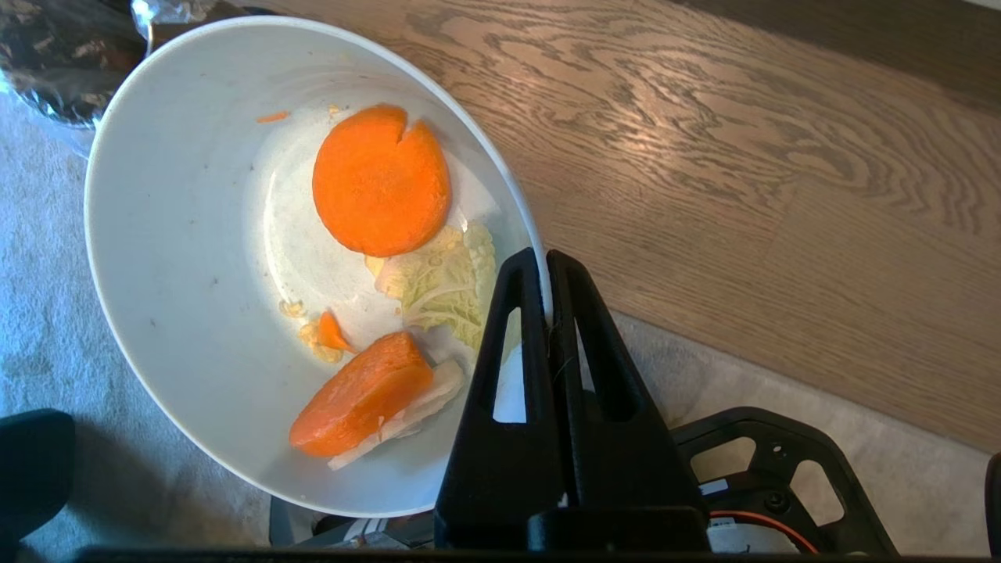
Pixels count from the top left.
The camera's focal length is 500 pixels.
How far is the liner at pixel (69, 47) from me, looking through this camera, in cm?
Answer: 56.6 cm
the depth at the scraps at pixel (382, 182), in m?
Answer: 0.142 m
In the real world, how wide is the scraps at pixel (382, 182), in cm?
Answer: 4.1 cm
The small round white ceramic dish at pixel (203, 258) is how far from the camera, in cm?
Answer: 15.0 cm
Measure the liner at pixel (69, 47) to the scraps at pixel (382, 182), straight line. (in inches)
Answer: 26.4 in
